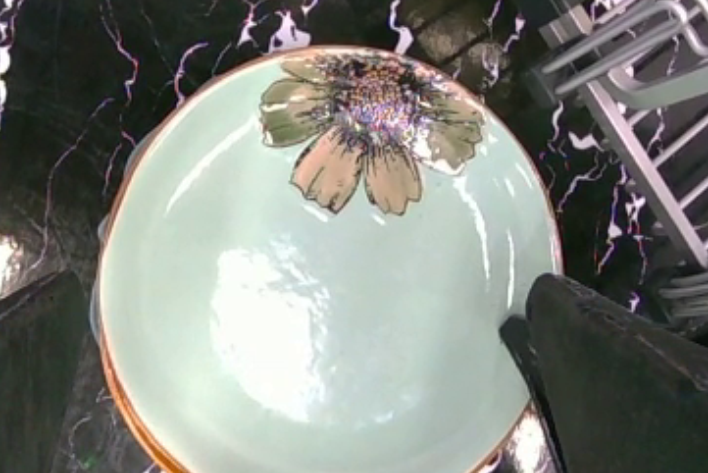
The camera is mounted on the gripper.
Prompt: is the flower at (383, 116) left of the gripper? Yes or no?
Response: no

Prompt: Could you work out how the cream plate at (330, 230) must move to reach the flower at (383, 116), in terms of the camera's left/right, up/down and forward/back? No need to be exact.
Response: right by 2cm / up by 5cm / back by 0cm

